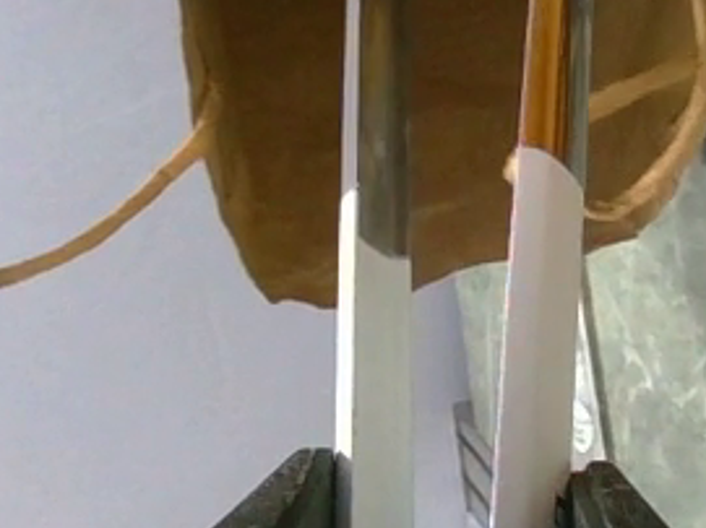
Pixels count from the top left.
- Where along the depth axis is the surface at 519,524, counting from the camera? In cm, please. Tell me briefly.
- Measured from the camera, the surface at 519,524 is 13.1 centimeters away.
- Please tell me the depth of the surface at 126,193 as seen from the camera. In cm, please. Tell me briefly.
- The z-distance from the camera to the surface at 126,193 is 62.8 centimeters.
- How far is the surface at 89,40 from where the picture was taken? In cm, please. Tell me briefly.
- Seen from the camera, the surface at 89,40 lies at a depth of 61.0 centimeters.
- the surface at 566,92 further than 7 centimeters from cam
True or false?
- true
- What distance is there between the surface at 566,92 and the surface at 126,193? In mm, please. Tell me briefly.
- The Euclidean distance from the surface at 566,92 to the surface at 126,193 measures 503 millimeters.
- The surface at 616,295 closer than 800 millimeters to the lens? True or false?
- true
